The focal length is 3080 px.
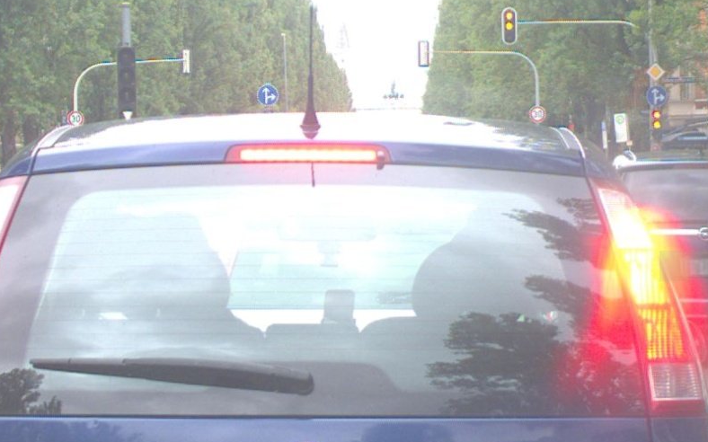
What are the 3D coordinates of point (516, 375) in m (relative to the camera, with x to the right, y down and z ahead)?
(0.31, 0.29, 5.90)

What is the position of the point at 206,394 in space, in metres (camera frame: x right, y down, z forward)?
(-0.26, 0.30, 5.35)

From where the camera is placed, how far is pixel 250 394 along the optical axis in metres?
5.48

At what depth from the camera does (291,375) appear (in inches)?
234

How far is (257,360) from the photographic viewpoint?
5.55m

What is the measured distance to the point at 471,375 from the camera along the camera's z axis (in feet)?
19.4

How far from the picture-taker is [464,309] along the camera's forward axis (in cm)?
607

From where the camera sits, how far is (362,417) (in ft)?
17.6

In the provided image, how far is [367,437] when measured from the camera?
5.31m

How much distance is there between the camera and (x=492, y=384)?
19.3ft

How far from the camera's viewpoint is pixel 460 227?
5518mm

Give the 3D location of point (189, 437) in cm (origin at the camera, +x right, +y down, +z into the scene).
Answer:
(-29, 38, 546)
